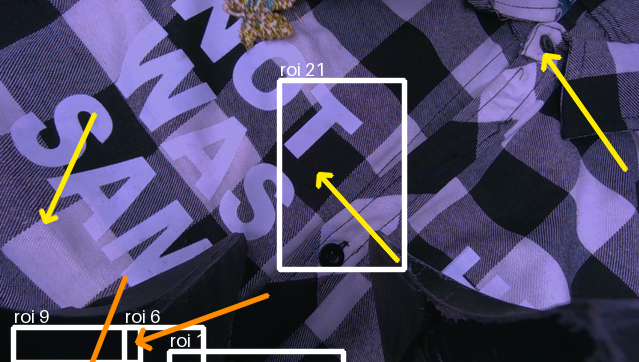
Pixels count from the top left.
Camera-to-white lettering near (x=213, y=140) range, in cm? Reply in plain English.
Roughly 15.2 cm from the viewpoint.
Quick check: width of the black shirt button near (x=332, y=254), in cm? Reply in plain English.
About 1.2 cm, judging by the image.
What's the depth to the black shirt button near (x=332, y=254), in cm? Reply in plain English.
Roughly 15.4 cm.
